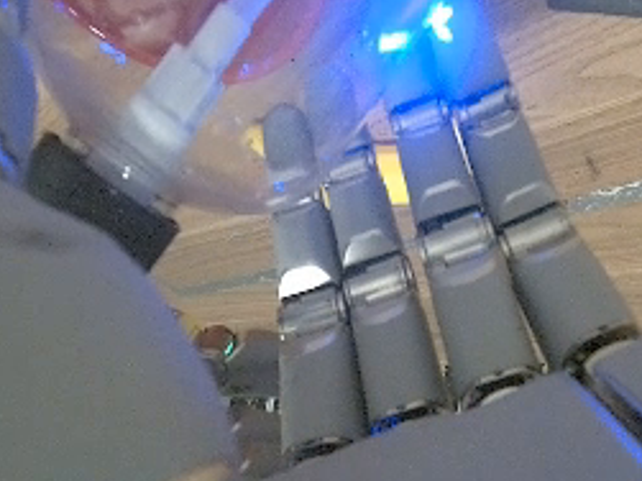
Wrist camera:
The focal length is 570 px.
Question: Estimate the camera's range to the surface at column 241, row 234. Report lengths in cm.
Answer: approximately 56.8 cm

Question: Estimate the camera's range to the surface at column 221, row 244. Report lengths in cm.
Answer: approximately 60.0 cm

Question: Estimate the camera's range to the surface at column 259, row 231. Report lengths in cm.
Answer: approximately 55.6 cm

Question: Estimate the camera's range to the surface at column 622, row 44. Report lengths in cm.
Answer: approximately 27.2 cm

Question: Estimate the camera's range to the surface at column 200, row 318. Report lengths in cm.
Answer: approximately 82.8 cm

